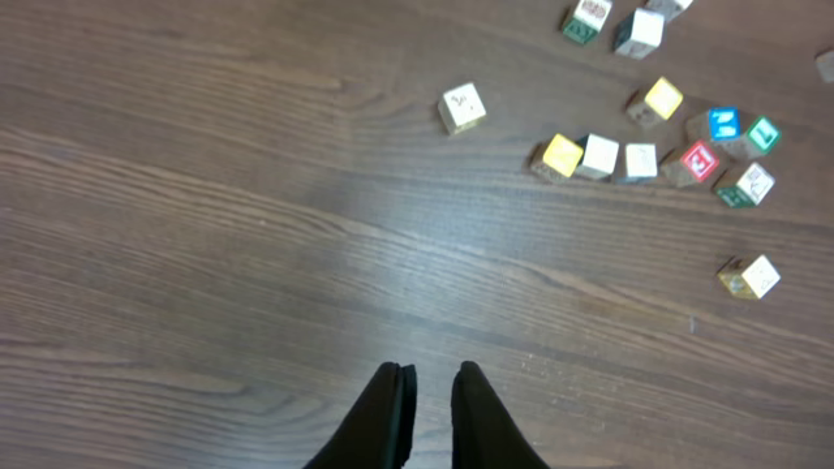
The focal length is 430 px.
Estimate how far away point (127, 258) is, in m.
0.35
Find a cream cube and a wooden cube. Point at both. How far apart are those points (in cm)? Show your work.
Cream cube: at (597, 163), depth ≈ 38.5 cm
Wooden cube: at (639, 39), depth ≈ 40.1 cm
Difference in the image plane ≈ 13.0 cm
Depth difference = 40.1 - 38.5 = 1.6 cm
Distance = √(difference in the image plane² + depth difference²) = √(13.0² + 1.6²) = 13.1 cm
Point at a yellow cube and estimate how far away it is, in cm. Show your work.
Location: (557, 158)
Opposite edges: (544, 178), (569, 141)
Span in pixels = √((569 - 544)² + (178 - 141)²) = 45 px
Real span ≈ 3.9 cm
Depth = focal length · real span / span in pixels = 430 · 3.9 / 45 = 37.3 cm
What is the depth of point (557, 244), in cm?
40.7
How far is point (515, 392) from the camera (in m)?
0.39
